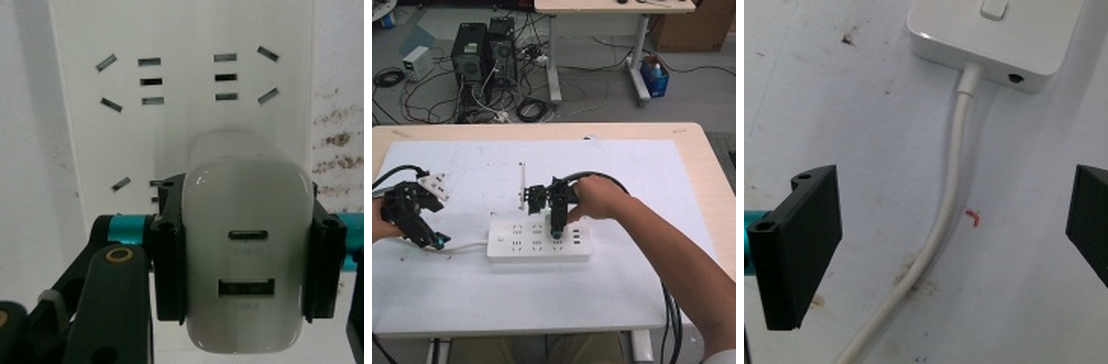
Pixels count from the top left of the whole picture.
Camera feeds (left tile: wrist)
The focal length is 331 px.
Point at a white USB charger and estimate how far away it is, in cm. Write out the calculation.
Position in the image: (247, 257)
Opposite edges: (185, 242), (307, 242)
Apparent size = 307 - 185 = 122 px
Physical size ≈ 2.9 cm
Distance = focal length · physical size / apparent size = 331 · 2.9 / 122 = 7.9 cm
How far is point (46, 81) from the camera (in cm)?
13.7
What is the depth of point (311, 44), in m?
0.11
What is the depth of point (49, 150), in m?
0.14
